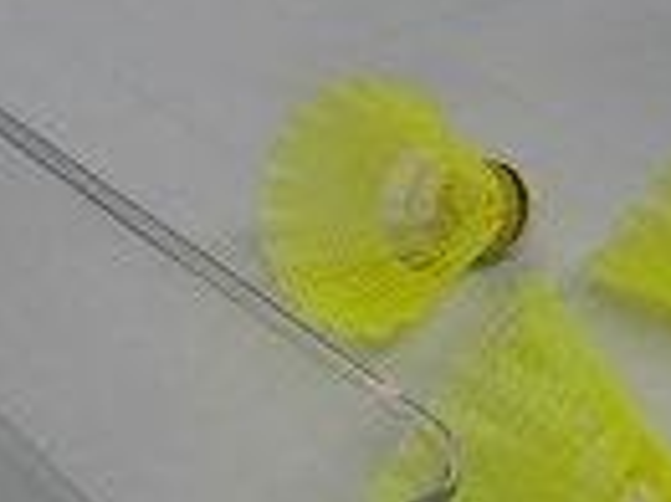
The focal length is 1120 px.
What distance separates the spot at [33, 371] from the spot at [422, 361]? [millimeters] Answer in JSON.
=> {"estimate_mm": 104}
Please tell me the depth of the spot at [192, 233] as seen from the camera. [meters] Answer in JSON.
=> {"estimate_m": 0.316}
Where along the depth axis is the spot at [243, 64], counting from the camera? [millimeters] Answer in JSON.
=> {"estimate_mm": 412}
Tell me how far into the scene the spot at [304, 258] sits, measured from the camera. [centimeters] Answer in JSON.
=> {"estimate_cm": 30.6}
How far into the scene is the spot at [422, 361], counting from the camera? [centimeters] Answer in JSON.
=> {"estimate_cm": 28.6}
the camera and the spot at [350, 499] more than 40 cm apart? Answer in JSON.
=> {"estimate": false}
